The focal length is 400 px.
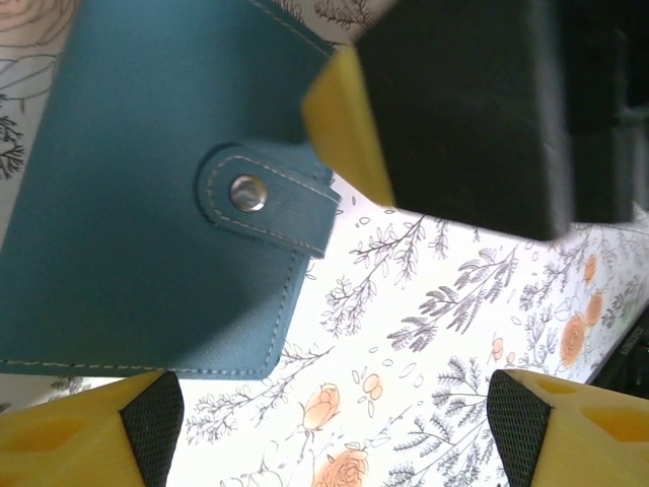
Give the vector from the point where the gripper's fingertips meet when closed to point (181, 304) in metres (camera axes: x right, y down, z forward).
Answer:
(-0.040, -0.019, 0.008)

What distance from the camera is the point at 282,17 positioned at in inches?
4.26

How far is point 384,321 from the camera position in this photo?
170 mm

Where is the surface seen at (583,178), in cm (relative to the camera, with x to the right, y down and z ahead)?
(4.9, -1.3, 7.6)

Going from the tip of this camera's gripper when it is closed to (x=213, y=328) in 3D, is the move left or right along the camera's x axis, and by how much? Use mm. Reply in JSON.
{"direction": "left", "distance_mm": 33}

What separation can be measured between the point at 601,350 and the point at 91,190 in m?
0.40

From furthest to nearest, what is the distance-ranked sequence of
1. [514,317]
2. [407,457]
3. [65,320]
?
1. [514,317]
2. [407,457]
3. [65,320]

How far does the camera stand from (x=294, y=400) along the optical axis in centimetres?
14.6

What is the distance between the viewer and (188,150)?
0.10m

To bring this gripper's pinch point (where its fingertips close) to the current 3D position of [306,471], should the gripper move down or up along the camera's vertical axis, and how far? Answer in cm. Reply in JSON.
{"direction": "down", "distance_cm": 5.5}

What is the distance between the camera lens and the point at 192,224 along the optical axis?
0.329 ft

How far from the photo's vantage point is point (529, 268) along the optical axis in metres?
0.24

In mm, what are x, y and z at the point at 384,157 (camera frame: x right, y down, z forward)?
(12, -18, 83)

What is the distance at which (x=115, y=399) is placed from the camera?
0.07m

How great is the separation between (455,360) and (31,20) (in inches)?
8.27

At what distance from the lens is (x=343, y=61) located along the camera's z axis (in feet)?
0.25

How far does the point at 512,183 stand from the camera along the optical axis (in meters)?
0.07

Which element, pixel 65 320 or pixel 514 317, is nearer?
pixel 65 320

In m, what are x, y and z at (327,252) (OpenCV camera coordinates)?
(0.000, 0.003, 0.147)

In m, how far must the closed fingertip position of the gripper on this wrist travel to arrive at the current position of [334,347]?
0.06

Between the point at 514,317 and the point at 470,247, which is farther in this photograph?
the point at 514,317

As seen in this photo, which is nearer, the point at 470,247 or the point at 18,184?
the point at 18,184

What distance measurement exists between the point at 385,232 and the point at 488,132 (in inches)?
3.79

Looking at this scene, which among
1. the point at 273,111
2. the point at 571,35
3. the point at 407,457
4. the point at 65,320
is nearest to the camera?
the point at 571,35

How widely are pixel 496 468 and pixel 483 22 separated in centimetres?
26.7

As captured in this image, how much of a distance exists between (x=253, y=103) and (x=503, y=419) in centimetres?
9.9
